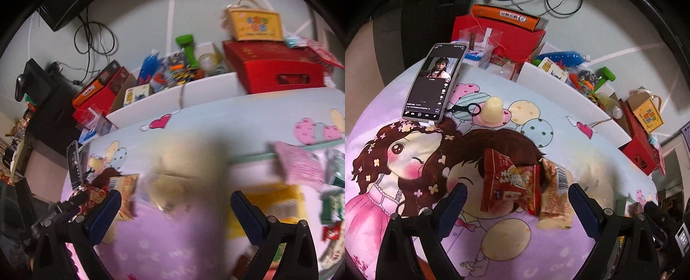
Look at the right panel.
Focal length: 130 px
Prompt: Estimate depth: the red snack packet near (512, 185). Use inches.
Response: The depth is 5.2 in.

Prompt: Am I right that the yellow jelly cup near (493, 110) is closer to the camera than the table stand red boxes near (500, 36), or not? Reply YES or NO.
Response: YES

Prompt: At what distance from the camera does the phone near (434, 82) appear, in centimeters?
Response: I'd say 16.5 cm.

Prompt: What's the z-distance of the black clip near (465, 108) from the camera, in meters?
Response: 0.203 m or so.

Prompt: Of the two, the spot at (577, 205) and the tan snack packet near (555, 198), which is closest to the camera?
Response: The nearer one is the spot at (577, 205).

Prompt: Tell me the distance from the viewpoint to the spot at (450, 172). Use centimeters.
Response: Around 15.0 cm.

